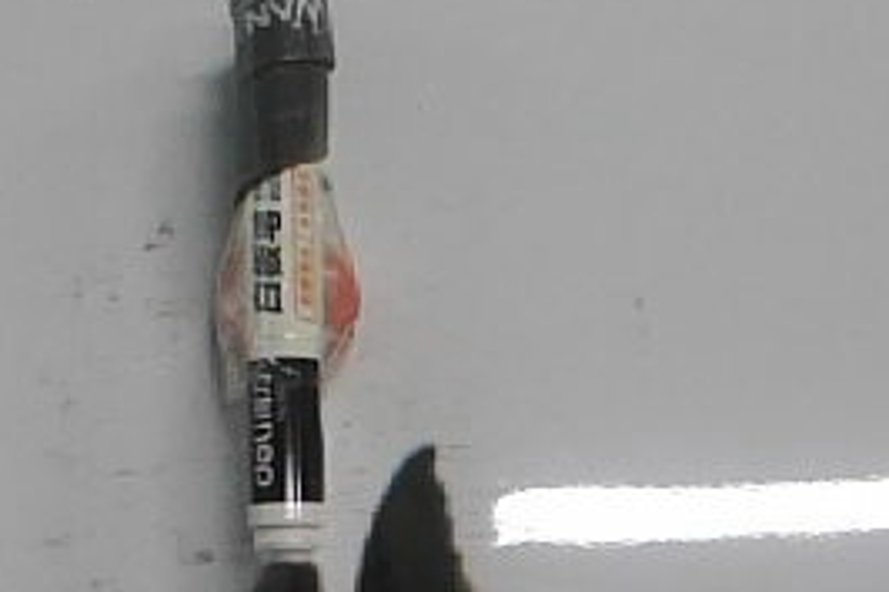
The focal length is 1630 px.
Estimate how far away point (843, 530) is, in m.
0.333
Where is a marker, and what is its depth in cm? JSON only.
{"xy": [285, 285], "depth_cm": 31.8}
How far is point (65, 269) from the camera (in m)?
0.345
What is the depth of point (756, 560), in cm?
33.2
